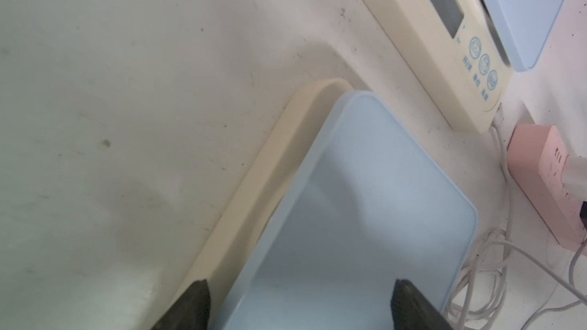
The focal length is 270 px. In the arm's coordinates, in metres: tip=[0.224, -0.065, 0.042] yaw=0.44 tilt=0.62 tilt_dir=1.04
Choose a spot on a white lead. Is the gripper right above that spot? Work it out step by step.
White lead: pixel (503, 146)
Going straight down, the gripper lands at: (295, 285)
Gap right in the image ≈ 0.227 m
Gap up in the image ≈ 0.026 m
Image right, in the arm's axes = (cos(yaw), sin(yaw)) = (cos(0.44), sin(0.44)) = (0.905, 0.426)
Image up, in the arm's axes = (-sin(yaw), cos(yaw)) = (-0.426, 0.905)
Move = gap right × image right + gap up × image up = 0.227 × (0.905, 0.426) + 0.026 × (-0.426, 0.905) = (0.194, 0.120) m
New position = tip + move = (0.224, -0.065) + (0.194, 0.120) = (0.418, 0.055) m
Length of the move = √(0.194² + 0.120²) = 0.228 m
Lined up (within 0.02 m)? 0.228 ≥ 0.02, so no
